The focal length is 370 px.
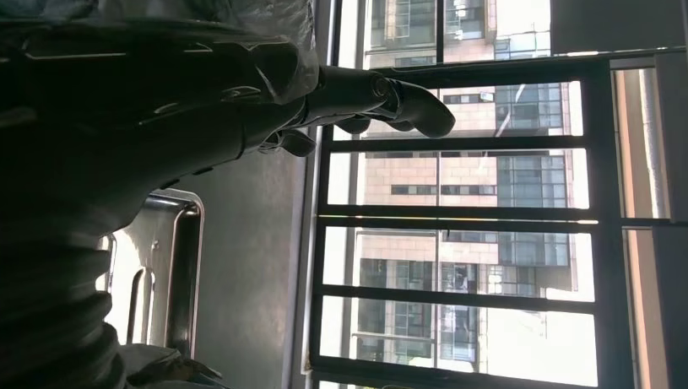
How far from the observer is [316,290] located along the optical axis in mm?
3028

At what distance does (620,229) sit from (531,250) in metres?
0.575

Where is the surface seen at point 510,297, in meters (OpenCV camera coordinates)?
(1.214, 0.752, 2.612)

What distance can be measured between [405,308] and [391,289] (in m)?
0.179

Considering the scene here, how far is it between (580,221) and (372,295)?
1615 millimetres

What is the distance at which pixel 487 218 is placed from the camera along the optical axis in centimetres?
276.9

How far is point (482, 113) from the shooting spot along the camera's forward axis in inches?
115.74

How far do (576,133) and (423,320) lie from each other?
180.6 centimetres

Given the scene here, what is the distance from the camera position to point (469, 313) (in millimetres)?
2672

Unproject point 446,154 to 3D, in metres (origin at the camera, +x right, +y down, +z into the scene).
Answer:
(0.850, -0.326, 2.992)

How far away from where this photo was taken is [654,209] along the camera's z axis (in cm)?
232.9

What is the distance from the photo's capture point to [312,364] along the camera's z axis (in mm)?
2856

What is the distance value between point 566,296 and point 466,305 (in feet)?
2.236

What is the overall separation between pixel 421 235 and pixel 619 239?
4.393 ft

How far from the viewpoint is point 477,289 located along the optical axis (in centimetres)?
269.6

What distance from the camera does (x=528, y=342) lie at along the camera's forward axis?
98.74 inches

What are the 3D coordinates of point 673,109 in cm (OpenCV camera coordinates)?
(210.2, -54.4, 227.5)

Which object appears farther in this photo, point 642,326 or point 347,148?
point 347,148

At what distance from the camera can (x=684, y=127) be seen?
2230mm
